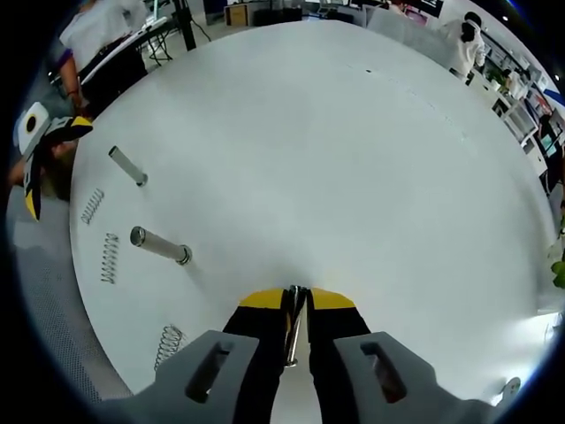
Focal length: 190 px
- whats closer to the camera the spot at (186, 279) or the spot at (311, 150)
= spot at (186, 279)
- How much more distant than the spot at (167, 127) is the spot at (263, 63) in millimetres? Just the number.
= 62
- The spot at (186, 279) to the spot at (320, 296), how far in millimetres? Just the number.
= 101
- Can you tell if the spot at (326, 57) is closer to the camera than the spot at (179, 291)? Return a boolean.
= False
